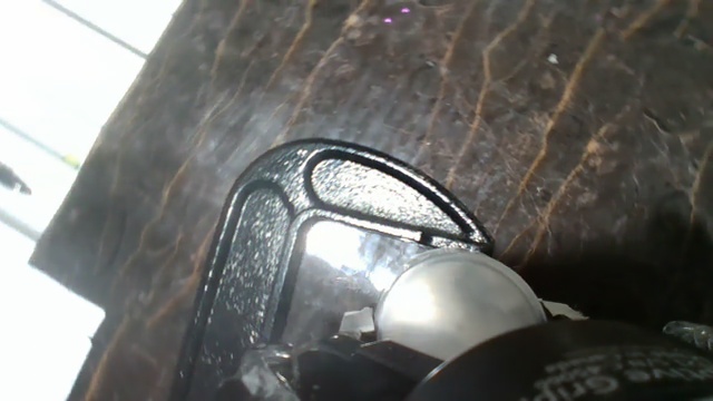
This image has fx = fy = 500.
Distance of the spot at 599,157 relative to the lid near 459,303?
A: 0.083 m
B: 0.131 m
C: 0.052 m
B
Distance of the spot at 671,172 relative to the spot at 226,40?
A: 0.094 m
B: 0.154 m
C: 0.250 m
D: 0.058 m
C
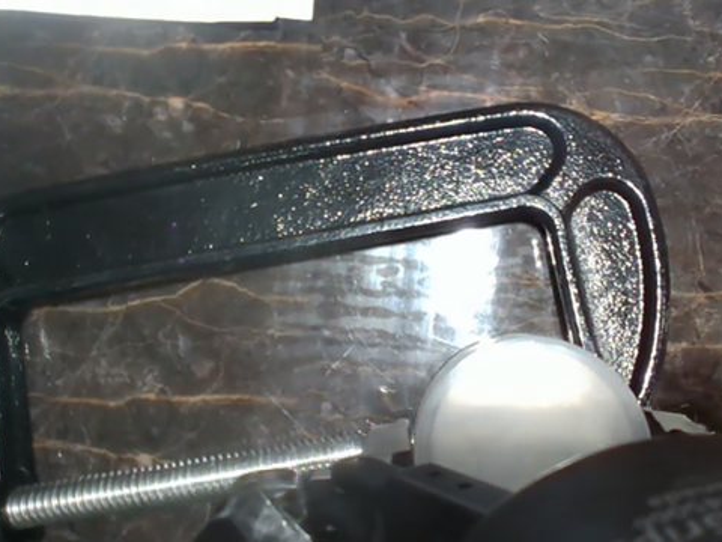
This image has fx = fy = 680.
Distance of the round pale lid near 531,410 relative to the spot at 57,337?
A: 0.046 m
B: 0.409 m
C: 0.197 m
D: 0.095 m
C
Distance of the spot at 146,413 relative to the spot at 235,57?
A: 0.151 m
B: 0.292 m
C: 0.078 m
A
